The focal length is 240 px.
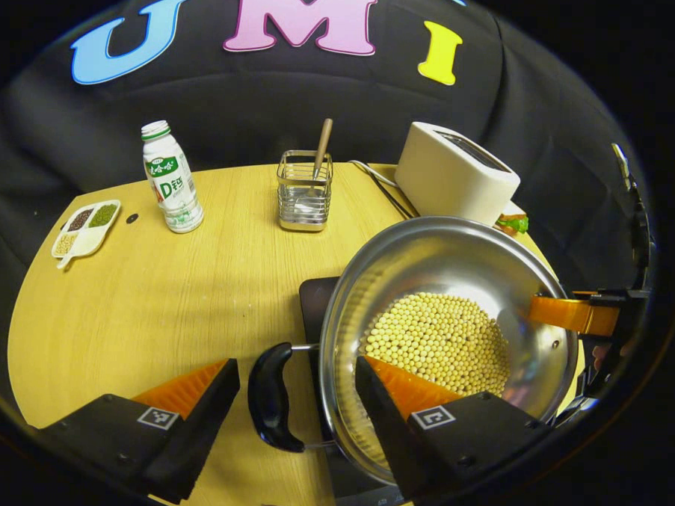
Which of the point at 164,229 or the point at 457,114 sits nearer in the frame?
the point at 164,229

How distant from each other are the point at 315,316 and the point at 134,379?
23.4 cm

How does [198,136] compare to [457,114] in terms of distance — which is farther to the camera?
[457,114]

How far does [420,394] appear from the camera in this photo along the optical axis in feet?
0.310

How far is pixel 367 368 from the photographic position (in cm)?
12.7

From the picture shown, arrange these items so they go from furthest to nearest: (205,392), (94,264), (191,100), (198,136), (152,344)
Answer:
1. (198,136)
2. (191,100)
3. (94,264)
4. (152,344)
5. (205,392)

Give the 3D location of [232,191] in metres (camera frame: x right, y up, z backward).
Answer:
(-0.201, 0.139, -0.422)

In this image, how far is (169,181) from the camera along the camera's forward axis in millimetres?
252

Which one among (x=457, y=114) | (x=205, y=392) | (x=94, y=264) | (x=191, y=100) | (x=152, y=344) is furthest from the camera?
(x=457, y=114)

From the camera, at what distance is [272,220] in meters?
0.377

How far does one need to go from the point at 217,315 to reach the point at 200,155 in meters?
0.491

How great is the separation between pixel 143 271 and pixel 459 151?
1.694 ft

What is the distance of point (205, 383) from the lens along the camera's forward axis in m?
0.094

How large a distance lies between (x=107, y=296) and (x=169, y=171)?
0.753 feet

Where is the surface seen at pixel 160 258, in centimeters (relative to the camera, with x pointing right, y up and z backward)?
(-26.3, -1.0, -28.7)

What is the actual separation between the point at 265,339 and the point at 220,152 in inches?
20.94

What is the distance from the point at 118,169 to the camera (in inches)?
15.56

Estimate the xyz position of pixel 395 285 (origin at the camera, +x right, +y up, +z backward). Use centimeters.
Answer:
(5.6, -3.4, -22.1)

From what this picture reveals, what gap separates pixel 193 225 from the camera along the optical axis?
0.333 metres

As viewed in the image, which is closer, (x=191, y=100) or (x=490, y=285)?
(x=490, y=285)

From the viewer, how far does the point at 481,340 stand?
0.205 metres

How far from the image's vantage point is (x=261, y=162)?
1.890ft

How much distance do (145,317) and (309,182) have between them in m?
0.295
